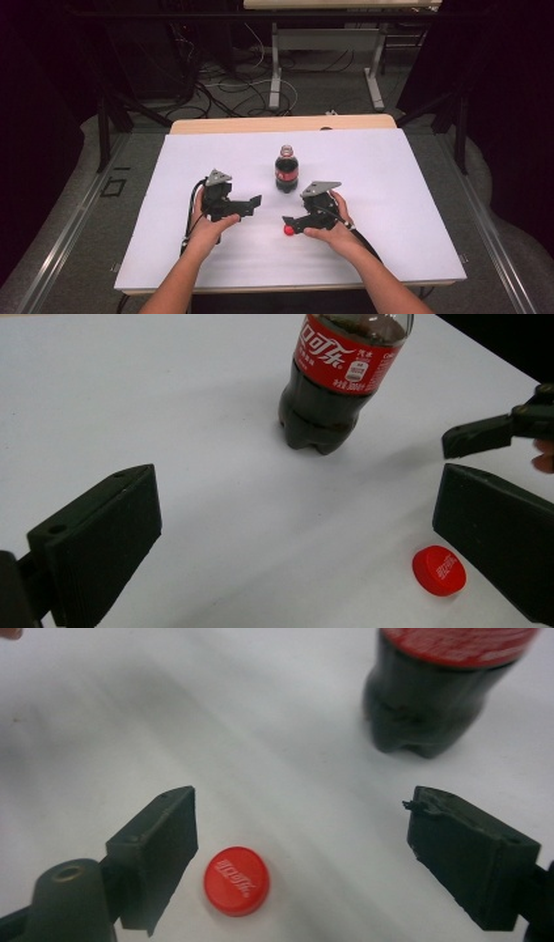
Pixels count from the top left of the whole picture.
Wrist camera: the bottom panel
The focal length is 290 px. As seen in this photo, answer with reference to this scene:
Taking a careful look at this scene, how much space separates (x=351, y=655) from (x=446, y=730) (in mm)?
113

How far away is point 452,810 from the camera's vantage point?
0.074m

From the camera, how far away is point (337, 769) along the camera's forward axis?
168 mm

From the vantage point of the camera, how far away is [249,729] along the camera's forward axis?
0.624 ft

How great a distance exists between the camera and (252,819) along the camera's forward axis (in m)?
0.155

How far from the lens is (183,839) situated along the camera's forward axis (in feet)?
0.276

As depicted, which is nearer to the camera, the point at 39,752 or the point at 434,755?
the point at 434,755

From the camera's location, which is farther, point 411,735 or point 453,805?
point 411,735

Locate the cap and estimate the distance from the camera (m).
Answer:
(237,880), 0.127 m

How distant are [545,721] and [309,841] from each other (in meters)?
0.167

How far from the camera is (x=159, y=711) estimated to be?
8.14 inches

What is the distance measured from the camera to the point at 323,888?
133mm

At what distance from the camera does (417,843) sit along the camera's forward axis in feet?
0.285

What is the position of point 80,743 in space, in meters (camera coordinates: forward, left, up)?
(0.195, 0.136, 0.028)

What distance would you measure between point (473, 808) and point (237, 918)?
4.10 inches

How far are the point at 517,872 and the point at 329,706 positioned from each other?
15.5cm

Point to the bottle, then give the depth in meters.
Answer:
(424,700), 0.130 meters

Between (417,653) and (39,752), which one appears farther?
(39,752)

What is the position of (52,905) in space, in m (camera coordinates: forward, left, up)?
(0.052, 0.042, -0.022)
